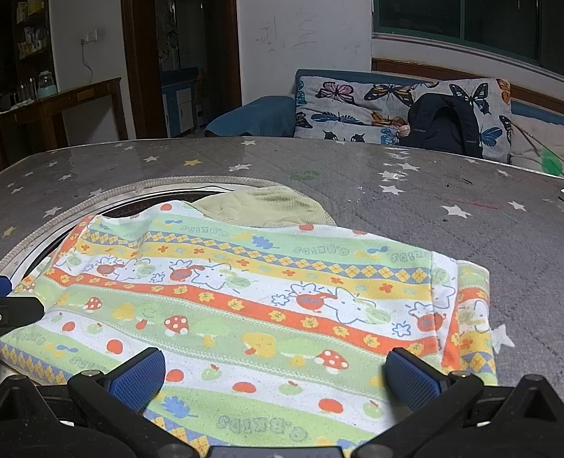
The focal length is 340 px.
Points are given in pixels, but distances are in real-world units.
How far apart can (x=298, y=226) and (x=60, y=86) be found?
3.092 m

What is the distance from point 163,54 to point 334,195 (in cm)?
386.0

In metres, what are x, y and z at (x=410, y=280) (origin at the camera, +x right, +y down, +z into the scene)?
(0.072, 0.027, 0.181)

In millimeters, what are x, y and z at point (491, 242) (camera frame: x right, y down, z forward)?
(178, 6, 252)

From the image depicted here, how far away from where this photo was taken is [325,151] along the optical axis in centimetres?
45.9

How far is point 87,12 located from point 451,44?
2.639 metres

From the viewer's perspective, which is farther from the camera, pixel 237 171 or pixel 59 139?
pixel 59 139

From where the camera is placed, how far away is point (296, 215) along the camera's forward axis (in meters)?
0.259

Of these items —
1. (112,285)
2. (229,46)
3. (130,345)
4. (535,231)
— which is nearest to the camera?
(130,345)

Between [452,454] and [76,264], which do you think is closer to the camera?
[452,454]

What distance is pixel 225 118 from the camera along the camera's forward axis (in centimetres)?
131.5

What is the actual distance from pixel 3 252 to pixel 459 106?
150.2cm

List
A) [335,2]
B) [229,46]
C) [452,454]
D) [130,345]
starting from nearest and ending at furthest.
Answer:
1. [452,454]
2. [130,345]
3. [335,2]
4. [229,46]

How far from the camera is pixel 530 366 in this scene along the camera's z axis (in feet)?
0.454

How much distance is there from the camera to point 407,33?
2.055m

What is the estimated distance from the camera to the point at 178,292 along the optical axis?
178 mm

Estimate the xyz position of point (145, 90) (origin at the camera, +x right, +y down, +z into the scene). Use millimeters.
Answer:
(-998, -1059, 2263)

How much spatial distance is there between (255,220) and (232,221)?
0.054 ft

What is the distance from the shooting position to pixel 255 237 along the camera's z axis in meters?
0.228

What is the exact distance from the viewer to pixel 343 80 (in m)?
1.637

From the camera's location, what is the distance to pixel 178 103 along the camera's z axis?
10.165 ft

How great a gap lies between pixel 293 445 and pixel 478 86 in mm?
1830

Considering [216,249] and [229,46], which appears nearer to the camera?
[216,249]
